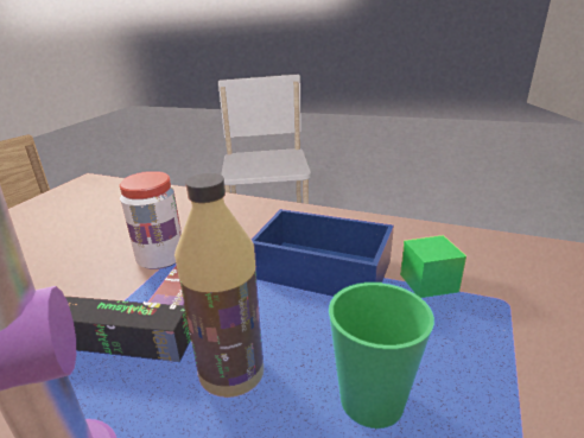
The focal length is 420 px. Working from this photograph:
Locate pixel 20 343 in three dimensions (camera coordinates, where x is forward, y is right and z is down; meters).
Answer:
(0.218, -0.150, 0.069)

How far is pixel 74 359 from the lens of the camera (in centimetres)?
25.9

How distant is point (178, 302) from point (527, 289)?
1.356ft

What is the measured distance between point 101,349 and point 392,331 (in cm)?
30.1

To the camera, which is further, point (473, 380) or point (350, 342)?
point (473, 380)

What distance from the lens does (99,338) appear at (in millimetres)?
423

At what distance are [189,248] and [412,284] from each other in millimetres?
309

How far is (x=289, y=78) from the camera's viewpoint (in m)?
2.19

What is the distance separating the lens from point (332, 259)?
493 mm

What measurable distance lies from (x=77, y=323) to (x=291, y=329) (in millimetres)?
229

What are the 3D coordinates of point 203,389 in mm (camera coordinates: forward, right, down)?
(391, -85, 165)

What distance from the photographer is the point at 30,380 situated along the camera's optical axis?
0.23 metres

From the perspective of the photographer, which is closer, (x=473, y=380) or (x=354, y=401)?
(x=354, y=401)

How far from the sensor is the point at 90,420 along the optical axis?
32.0cm

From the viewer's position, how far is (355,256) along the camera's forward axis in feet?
1.94

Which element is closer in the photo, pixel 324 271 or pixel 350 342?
pixel 350 342

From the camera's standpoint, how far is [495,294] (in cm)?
51.5

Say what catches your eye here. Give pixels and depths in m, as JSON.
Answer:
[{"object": "block", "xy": [432, 266], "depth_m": 0.493}, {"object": "bin", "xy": [324, 240], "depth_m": 0.605}, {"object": "box", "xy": [129, 328], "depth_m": 0.409}, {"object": "jar", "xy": [151, 219], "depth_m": 0.540}]
